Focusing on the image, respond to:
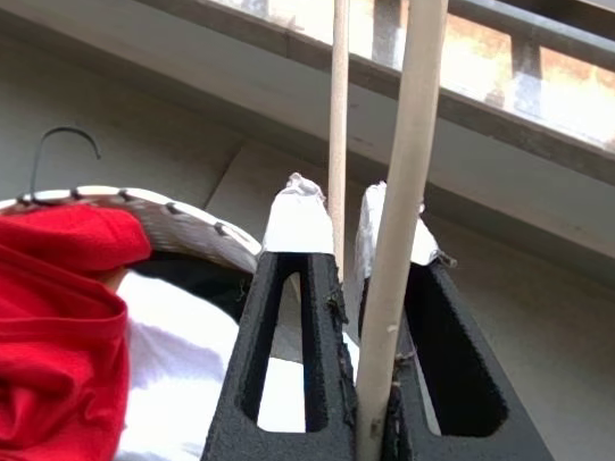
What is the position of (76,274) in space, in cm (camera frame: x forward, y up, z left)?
(49.0, -2.9, 15.4)

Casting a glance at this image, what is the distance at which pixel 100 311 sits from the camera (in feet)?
1.585

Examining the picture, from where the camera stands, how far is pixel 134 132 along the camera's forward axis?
3.089 ft

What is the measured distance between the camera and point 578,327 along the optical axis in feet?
2.715

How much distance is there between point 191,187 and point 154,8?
0.790ft

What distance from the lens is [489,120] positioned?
2.083 ft

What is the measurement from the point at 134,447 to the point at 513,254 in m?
0.541

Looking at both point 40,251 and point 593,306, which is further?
point 593,306

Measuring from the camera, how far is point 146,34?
0.809 metres

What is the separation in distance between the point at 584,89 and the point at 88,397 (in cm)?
45.9

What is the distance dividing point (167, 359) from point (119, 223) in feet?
0.323

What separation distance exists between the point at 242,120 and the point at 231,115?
1.6 centimetres

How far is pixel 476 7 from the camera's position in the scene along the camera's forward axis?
0.643 m

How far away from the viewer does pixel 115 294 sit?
480 mm

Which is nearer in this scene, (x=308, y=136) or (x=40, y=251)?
(x=40, y=251)

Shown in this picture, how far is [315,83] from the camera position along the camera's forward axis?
732 mm

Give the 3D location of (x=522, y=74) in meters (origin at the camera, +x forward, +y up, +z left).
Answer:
(0.629, 0.132, -0.181)

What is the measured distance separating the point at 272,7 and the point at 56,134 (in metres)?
0.412

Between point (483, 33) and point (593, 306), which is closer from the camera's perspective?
point (483, 33)

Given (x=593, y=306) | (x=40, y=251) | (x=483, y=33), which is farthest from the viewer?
(x=593, y=306)

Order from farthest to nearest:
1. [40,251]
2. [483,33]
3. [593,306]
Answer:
1. [593,306]
2. [483,33]
3. [40,251]

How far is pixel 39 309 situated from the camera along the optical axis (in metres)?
0.471

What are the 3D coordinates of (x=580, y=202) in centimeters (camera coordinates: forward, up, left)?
(70.6, 2.6, -25.7)
